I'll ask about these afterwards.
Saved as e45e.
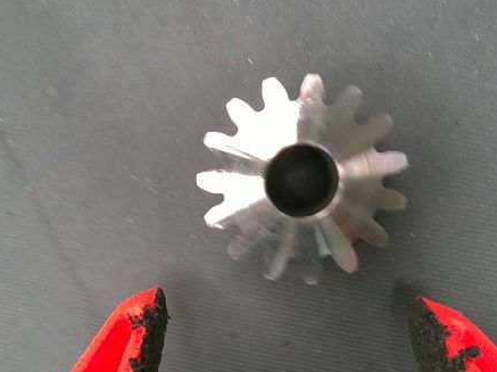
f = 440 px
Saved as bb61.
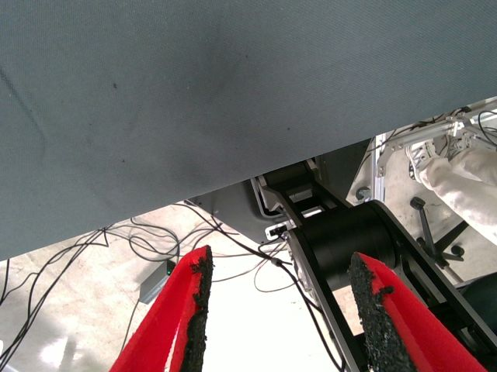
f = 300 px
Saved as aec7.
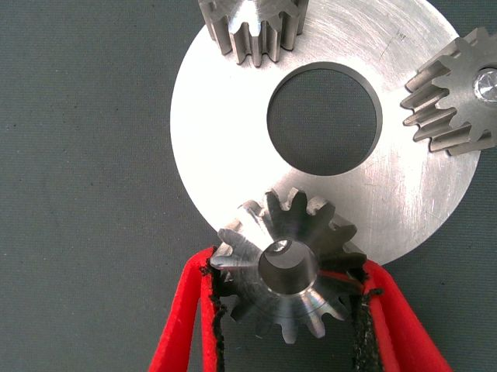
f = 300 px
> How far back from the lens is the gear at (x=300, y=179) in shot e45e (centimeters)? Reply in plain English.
The distance from the camera to the gear at (x=300, y=179) in shot e45e is 9.1cm.
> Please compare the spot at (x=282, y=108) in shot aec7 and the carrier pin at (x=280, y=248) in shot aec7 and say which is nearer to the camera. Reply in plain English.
When the spot at (x=282, y=108) in shot aec7 and the carrier pin at (x=280, y=248) in shot aec7 are compared by distance to the camera, the closer is the carrier pin at (x=280, y=248) in shot aec7.
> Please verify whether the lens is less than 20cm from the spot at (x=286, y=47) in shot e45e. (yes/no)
yes
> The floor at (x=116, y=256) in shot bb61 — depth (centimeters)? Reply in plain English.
The floor at (x=116, y=256) in shot bb61 has a depth from the camera of 128.7cm.
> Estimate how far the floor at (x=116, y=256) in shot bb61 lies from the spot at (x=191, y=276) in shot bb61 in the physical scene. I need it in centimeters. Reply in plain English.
The straight-line distance between the spot at (x=191, y=276) in shot bb61 and the floor at (x=116, y=256) in shot bb61 is 136.3cm.
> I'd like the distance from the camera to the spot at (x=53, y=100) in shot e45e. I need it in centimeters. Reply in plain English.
The spot at (x=53, y=100) in shot e45e is at a depth of 11.5cm.
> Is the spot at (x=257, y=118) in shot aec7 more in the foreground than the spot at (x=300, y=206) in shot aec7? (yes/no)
no
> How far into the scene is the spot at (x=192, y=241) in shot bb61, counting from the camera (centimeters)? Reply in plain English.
Measured from the camera, the spot at (x=192, y=241) in shot bb61 is 133.1cm away.
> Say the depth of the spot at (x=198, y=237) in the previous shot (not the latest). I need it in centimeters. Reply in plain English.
By my estimate, the spot at (x=198, y=237) in the previous shot (not the latest) is 132.8cm from the camera.
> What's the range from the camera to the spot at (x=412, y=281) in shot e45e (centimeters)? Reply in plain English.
The camera depth at the spot at (x=412, y=281) in shot e45e is 11.3cm.
